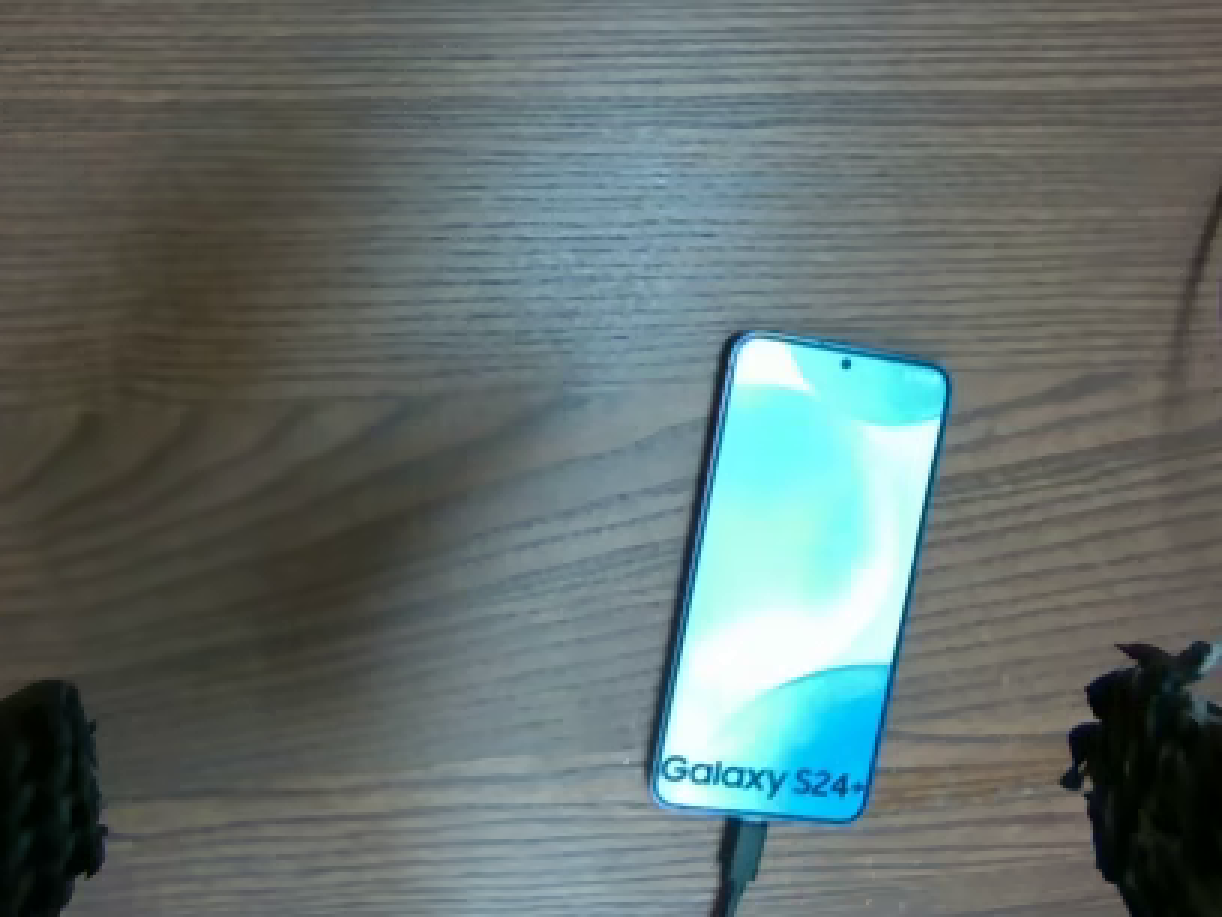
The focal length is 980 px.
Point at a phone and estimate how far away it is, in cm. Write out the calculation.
Pixel: (834, 409)
Endpoints: (756, 815), (844, 347)
Apparent size = √((844 - 756)² + (815 - 347)²) = 476 px
Actual size ≈ 15.7 cm
Depth = focal length × actual size / apparent size = 980 × 15.7 / 476 = 32.3 cm
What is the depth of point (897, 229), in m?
0.316
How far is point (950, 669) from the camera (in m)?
0.335
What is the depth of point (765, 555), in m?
0.312
